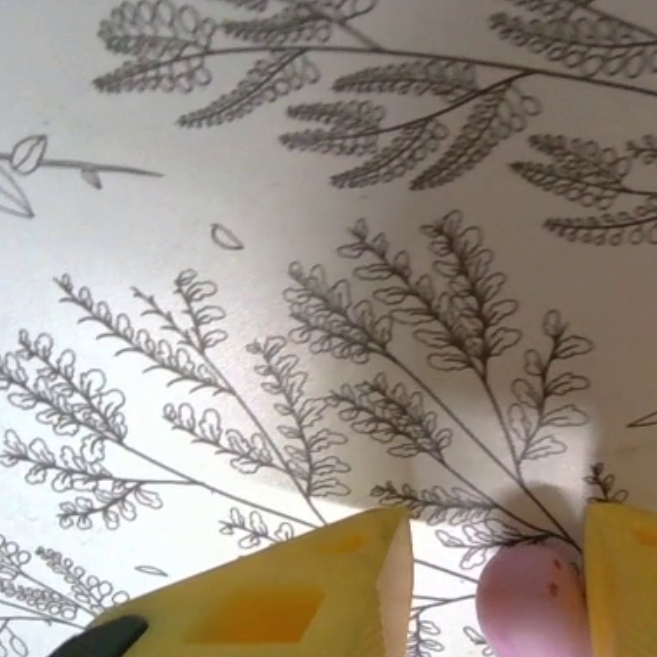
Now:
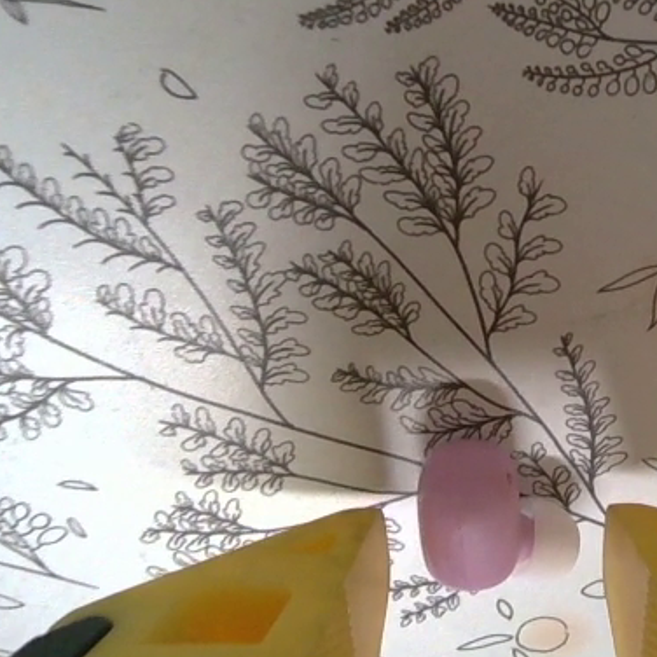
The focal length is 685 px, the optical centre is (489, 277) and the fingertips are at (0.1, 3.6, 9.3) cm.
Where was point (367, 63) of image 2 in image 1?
[395, 217]
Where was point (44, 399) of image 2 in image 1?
[122, 496]
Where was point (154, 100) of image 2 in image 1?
[207, 250]
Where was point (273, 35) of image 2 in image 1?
[308, 194]
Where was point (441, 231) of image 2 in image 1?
[469, 367]
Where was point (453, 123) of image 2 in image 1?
[477, 270]
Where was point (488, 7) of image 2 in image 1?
[507, 166]
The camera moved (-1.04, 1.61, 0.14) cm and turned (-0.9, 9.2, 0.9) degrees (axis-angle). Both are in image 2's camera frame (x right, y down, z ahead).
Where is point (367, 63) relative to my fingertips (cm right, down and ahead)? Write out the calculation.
Match in image 1: (395, 217)
Lens distortion: small
Without the rotation = (395, 217) rotated by (0.9, -9.2, -0.9) degrees = (278, 206)
Disparity in y = 206 - 63 = 143 px
Pixels from centre = 206 - 277 = -71 px
Depth = (focal length · move down - pixels from centre · move ahead) / disparity = (685 · 1.61 - (-71) · 0.14) / 143 = (1102.85 - (-9.94)) / 143 = 1112.79 / 143 = 7.8 cm
Right of the camera = (x - centre x) · depth / focal length = (367 - 489) · 7.8 / 685 = -1.4 cm
Down from the camera = (y - centre y) · depth / focal length = (63 - 277) · 7.8 / 685 = -2.4 cm
Offset = (right, down, depth) - fingertips = (-1.4, -2.4, 7.8) - (0.1, 3.6, 9.3) = (-1.5, -6.0, -1.5) cm
Between the fingers? no
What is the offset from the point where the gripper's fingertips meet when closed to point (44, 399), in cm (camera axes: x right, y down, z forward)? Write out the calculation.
Match in image 1: (122, 496)
Lens distortion: small
Without the rotation = (122, 496) rotated by (0.9, -9.2, -0.9) degrees = (-28, 514)
Disparity in y = 514 - 399 = 115 px
Pixels from centre = 514 - 277 = 237 px
Depth = (focal length · move down - pixels from centre · move ahead) / disparity = (685 · 1.61 - 237 · 0.14) / 115 = (1102.85 - 33.18) / 115 = 1069.67 / 115 = 9.3 cm
Right of the camera = (x - centre x) · depth / focal length = (44 - 489) · 9.3 / 685 = -6.0 cm
Down from the camera = (y - centre y) · depth / focal length = (399 - 277) · 9.3 / 685 = 1.7 cm
Offset = (right, down, depth) - fingertips = (-6.0, 1.7, 9.3) - (0.1, 3.6, 9.3) = (-6.1, -1.9, 0.0) cm
Between the fingers? no
